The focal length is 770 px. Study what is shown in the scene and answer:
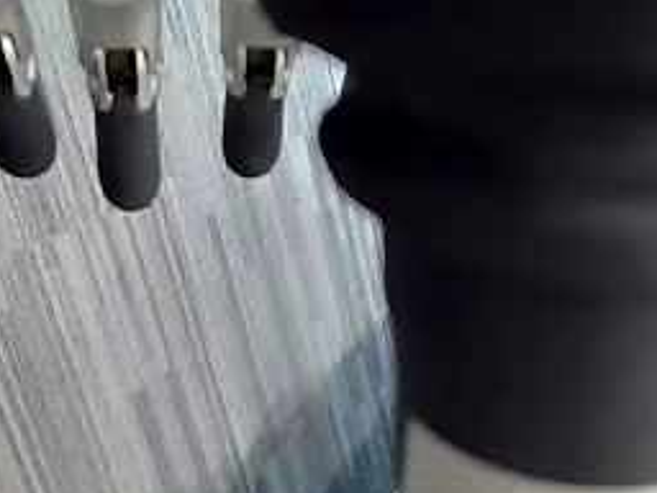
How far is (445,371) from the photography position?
0.223 feet

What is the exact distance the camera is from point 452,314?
6.6 cm

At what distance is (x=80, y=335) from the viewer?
3.014 feet

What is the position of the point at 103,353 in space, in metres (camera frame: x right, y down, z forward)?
(-0.284, 0.136, 0.950)

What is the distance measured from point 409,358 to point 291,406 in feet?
4.448

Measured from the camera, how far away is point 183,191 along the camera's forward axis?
45.56 inches

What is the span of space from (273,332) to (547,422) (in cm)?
130.9

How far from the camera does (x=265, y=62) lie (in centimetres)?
15.0

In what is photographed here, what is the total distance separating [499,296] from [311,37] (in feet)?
0.086

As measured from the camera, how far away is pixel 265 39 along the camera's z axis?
141 mm

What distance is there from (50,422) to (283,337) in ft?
1.927

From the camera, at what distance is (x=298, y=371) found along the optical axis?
1442 millimetres

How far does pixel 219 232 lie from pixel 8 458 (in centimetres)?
53.3

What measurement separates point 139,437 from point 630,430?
1.001 meters

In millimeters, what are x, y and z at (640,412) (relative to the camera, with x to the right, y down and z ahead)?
(24, 13, 64)

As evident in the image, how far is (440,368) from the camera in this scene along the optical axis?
0.068 metres

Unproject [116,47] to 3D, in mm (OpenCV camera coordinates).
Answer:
(-38, -35, 137)

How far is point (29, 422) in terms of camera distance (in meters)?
0.828
